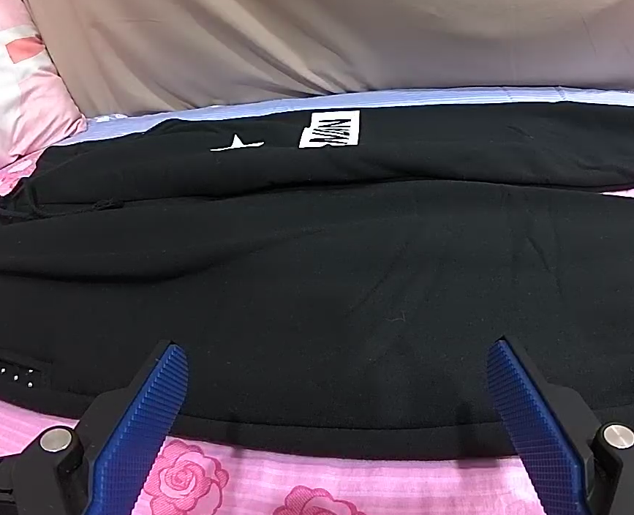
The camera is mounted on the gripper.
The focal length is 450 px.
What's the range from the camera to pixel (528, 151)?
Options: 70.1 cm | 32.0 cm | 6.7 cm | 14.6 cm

32.0 cm

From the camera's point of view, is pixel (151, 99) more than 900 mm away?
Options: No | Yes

No

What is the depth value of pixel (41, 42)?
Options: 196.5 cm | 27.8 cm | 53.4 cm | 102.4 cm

53.4 cm

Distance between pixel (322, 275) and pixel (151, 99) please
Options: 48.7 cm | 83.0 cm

48.7 cm

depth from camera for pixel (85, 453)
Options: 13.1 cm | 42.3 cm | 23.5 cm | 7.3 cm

7.3 cm

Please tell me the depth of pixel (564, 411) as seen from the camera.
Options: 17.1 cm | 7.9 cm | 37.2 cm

7.9 cm

